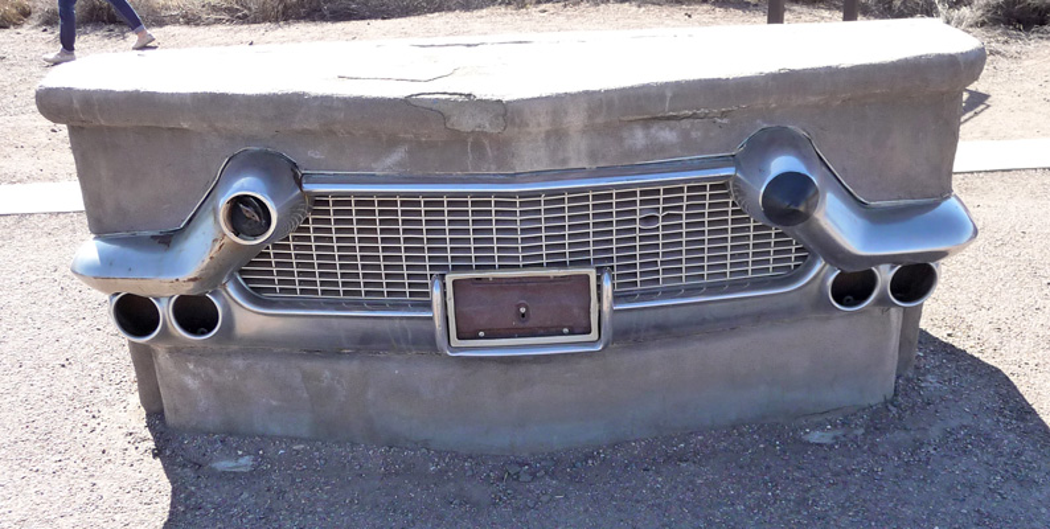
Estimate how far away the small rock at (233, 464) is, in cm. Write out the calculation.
Endpoints: (210, 468), (255, 460)
Real size ≈ 15.4 cm
Size in the image = √((255 − 210)² + (468 − 460)²) = 46 px
Focal length ≈ 980 px
Depth = focal length × real size / size in the image = 980 × 15.4 / 46 = 328.1 cm
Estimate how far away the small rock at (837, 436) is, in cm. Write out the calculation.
Endpoints: (802, 436), (863, 433)
Real size ≈ 20.5 cm
Size in the image = √((863 − 802)² + (436 − 433)²) = 61 px
Depth = focal length × real size / size in the image = 980 × 20.5 / 61 = 329.3 cm
